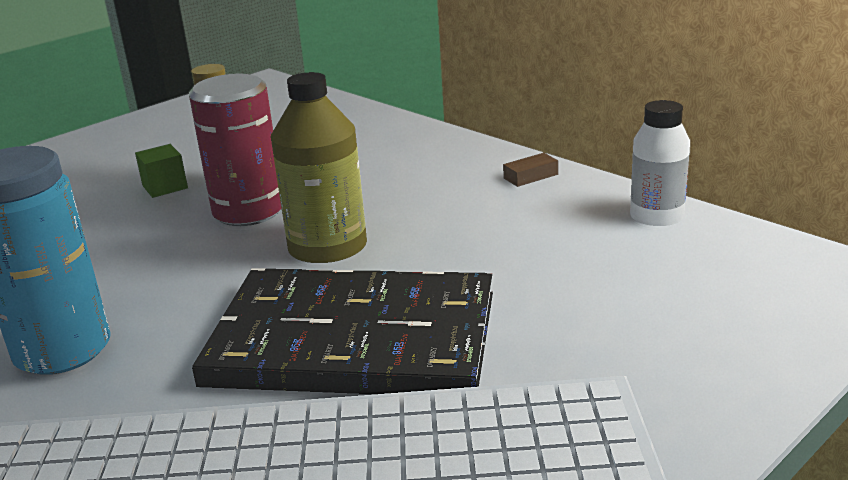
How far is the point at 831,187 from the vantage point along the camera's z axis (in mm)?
1071

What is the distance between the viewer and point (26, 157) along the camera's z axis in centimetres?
60.0

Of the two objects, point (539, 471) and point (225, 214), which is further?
point (225, 214)

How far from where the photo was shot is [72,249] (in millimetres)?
610

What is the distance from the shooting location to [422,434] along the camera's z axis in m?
0.53

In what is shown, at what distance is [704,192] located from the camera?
1201 mm

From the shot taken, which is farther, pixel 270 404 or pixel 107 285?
pixel 107 285

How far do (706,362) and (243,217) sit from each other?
0.41 metres

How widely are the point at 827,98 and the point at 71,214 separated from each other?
82.1cm

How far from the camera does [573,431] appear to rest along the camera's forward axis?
1.724 ft

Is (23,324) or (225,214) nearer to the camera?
(23,324)

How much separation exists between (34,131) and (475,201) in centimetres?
338.6

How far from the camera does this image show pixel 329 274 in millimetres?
701

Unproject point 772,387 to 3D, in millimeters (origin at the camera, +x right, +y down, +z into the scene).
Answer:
(218, 92, 575)

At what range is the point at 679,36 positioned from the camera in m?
1.14

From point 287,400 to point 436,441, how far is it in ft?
0.38

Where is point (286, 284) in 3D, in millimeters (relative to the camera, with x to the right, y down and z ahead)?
(-104, 34, 692)
